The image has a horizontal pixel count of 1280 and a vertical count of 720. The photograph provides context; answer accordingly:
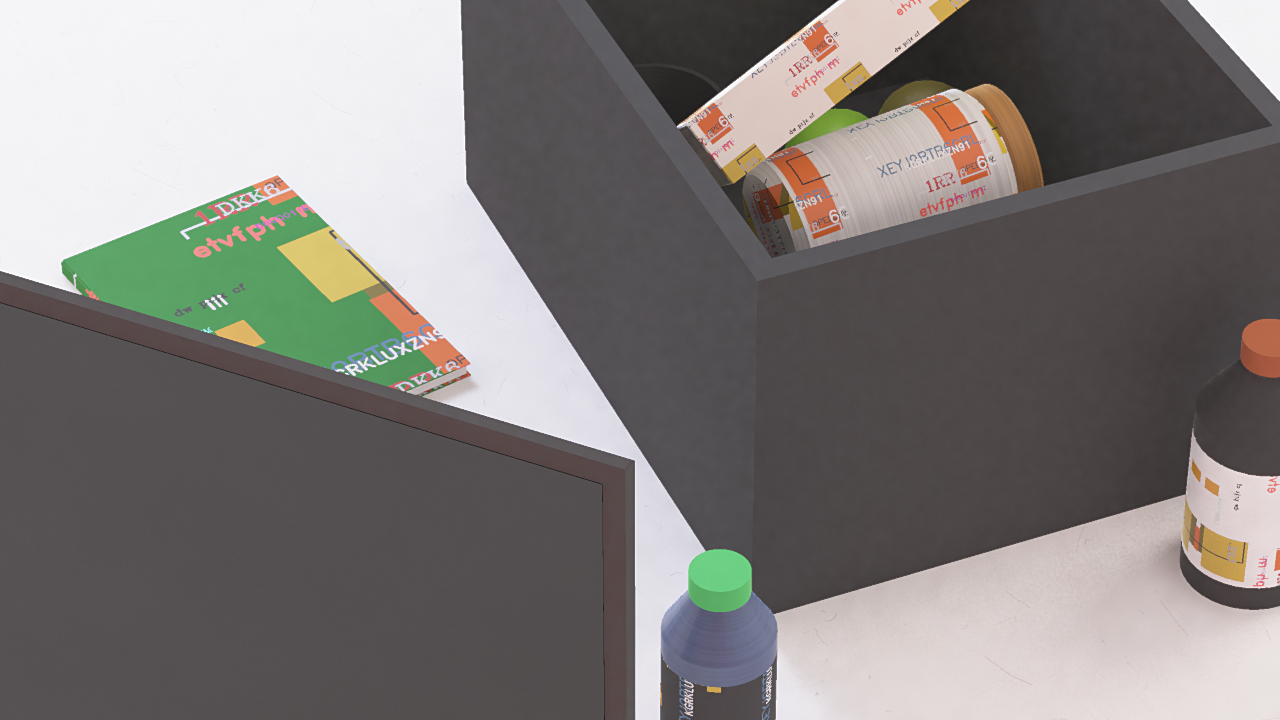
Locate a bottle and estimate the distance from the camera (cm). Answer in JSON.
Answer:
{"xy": [718, 645], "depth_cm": 207.0}

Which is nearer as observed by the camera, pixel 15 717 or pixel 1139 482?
pixel 15 717

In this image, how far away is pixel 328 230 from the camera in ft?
8.062

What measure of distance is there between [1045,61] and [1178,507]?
11.01 inches

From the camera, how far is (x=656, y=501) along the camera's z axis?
2.293m

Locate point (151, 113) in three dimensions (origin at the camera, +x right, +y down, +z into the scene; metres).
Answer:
(-0.285, -0.144, 2.559)

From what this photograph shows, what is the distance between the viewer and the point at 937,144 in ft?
7.345

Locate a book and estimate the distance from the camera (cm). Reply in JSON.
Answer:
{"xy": [271, 288], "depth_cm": 241.7}

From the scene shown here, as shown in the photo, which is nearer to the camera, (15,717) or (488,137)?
(15,717)

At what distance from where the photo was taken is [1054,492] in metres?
2.255

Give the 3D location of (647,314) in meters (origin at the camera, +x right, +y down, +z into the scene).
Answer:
(0.004, -0.023, 2.254)

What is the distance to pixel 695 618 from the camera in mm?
2072

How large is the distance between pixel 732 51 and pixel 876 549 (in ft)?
1.307

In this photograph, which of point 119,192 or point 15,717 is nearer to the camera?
point 15,717

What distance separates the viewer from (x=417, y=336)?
2384 mm

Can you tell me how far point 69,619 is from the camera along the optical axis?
68.45 inches

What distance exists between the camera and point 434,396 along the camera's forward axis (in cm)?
235.9

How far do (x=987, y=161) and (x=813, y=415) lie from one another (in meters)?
0.182

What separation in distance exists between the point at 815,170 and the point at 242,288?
0.367m
